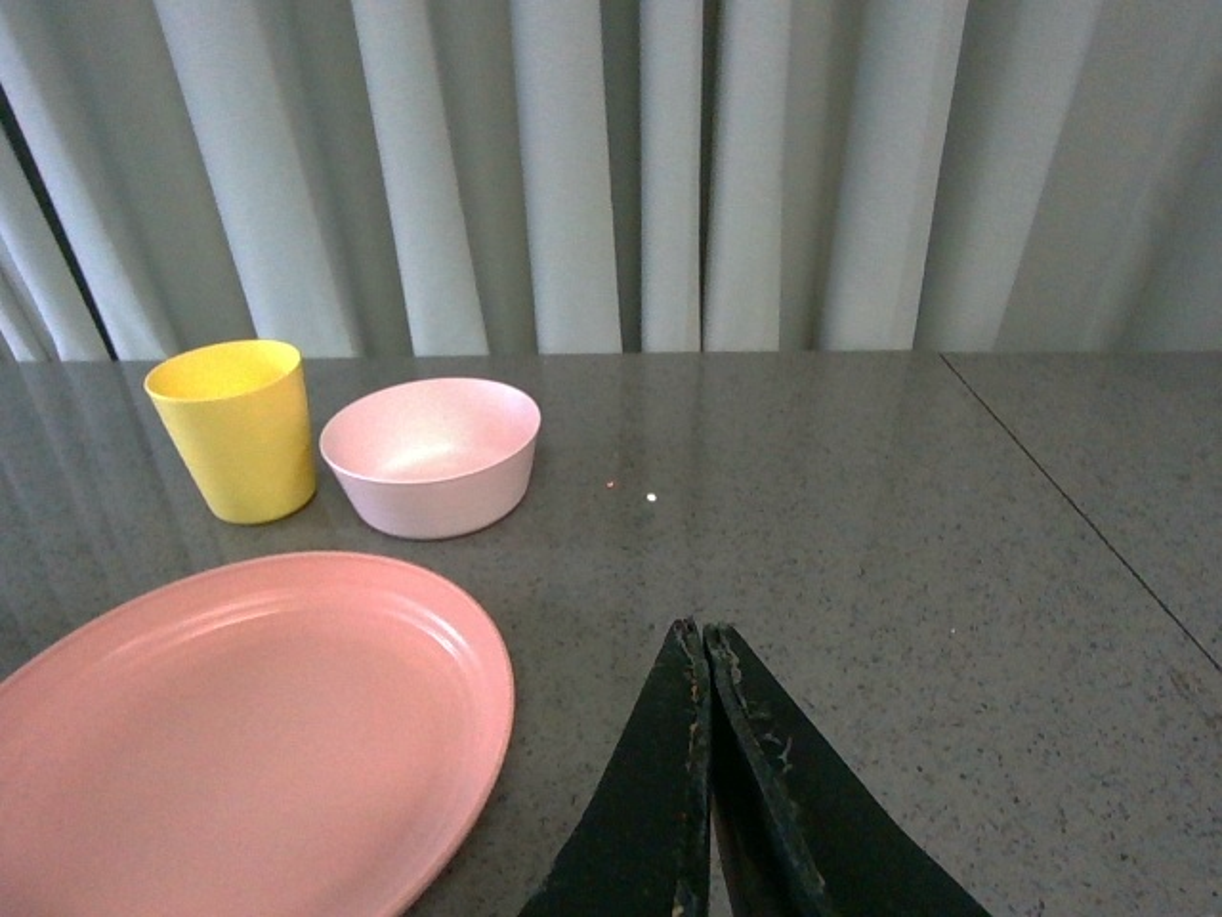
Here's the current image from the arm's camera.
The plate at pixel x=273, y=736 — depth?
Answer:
0.292 metres
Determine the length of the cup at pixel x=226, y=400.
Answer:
0.101 metres
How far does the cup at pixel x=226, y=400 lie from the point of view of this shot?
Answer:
0.369 metres
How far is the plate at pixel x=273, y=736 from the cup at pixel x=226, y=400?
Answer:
0.168 metres
